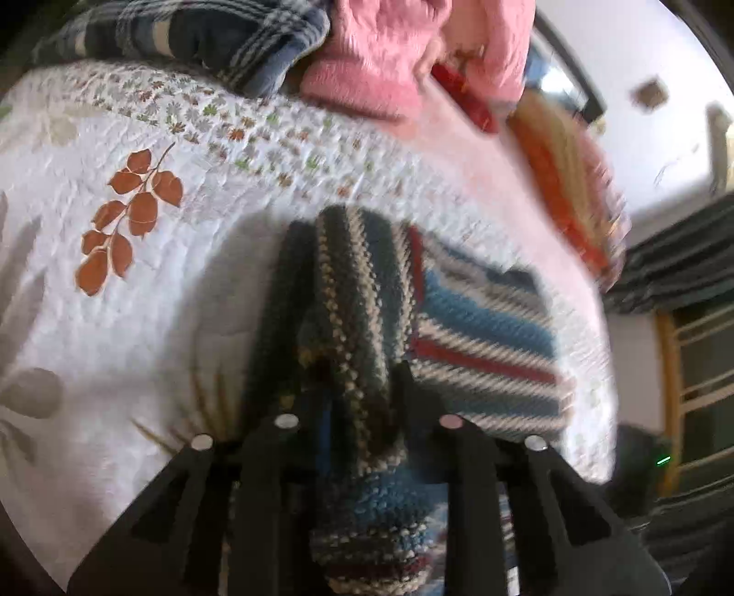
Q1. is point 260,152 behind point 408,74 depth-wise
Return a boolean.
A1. False

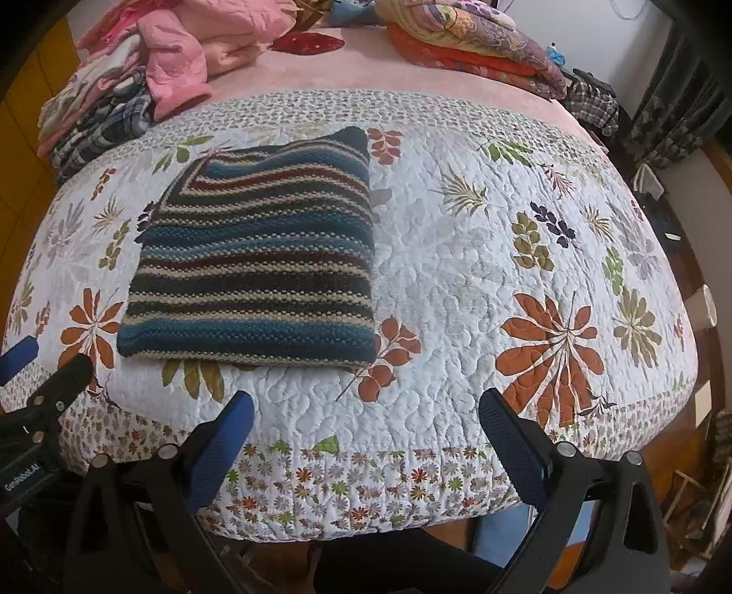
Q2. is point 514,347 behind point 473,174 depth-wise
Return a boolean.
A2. False

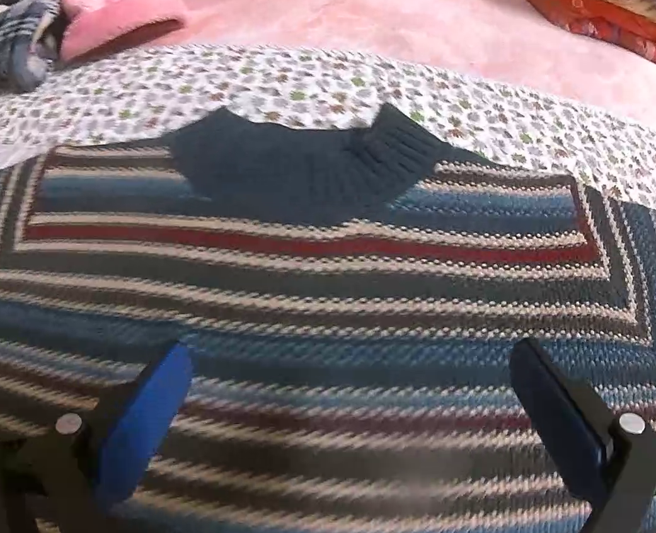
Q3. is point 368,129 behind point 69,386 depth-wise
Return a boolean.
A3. True

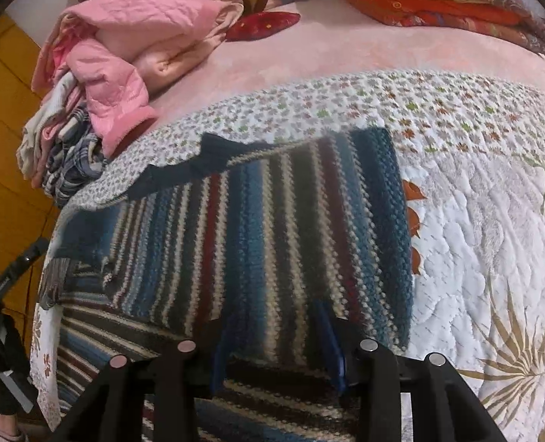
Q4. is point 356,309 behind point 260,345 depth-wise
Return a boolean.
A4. False

